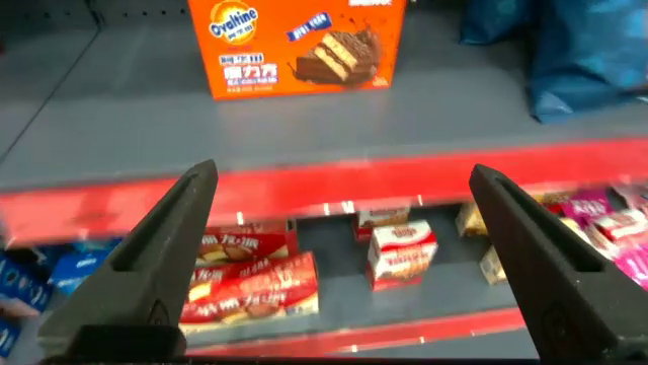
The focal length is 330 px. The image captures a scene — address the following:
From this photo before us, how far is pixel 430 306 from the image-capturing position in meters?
0.603

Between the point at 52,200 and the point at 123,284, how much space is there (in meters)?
0.246

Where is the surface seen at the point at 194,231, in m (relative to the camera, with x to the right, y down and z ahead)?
(-0.040, 0.016, 0.102)

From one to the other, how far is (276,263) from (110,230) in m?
0.305

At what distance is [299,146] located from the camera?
0.278 metres

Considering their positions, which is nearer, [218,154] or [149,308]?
[149,308]

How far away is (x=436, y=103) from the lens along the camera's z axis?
31.8 cm

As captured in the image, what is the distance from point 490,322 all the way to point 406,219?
236mm

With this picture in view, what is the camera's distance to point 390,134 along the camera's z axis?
28.8 centimetres

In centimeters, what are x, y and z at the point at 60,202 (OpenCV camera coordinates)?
(-20.4, 1.6, 25.4)

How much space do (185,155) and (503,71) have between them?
1.095 ft

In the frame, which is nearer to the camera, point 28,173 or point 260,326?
point 28,173

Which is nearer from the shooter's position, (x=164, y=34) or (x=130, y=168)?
(x=130, y=168)

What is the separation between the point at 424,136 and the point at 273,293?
1.163 ft

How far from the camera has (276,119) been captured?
0.304m

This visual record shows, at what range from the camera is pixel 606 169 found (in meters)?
0.296

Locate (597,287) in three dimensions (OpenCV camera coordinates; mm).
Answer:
(60, 23, 71)

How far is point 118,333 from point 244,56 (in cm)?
27.7

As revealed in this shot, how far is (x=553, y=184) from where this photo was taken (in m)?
0.296

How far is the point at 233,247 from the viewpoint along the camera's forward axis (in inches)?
22.65

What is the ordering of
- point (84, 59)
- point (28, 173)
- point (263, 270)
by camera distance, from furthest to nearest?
point (263, 270) > point (84, 59) > point (28, 173)

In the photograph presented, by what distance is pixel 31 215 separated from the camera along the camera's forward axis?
25.5 centimetres

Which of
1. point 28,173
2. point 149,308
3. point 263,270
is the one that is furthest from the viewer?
point 263,270
